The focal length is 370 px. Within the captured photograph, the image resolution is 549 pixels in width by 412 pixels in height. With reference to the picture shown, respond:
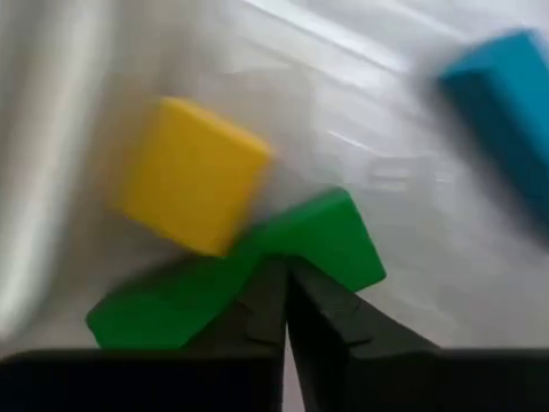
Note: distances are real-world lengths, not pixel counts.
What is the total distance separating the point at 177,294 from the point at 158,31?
78mm

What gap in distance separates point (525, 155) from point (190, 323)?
0.337 feet

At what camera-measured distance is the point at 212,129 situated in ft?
0.284

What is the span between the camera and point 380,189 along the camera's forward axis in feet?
0.403

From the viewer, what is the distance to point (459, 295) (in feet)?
0.438

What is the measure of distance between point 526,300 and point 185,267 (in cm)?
11.8

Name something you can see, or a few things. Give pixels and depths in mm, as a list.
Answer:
- blue block (543, 132): 94 mm
- yellow cube (191, 172): 88 mm
- green block (230, 275): 107 mm

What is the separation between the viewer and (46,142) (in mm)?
109

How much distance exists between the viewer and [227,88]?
11.3 cm

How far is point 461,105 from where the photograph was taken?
11.0cm

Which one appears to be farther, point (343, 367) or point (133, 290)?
point (133, 290)

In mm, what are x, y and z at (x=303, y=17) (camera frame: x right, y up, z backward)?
(8, 55, -109)

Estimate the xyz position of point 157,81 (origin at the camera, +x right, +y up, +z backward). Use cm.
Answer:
(-3.6, 3.8, -11.1)

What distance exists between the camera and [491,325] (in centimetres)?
13.7

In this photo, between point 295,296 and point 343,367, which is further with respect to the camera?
point 295,296

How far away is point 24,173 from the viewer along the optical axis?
4.35 inches

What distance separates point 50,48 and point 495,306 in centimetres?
16.7
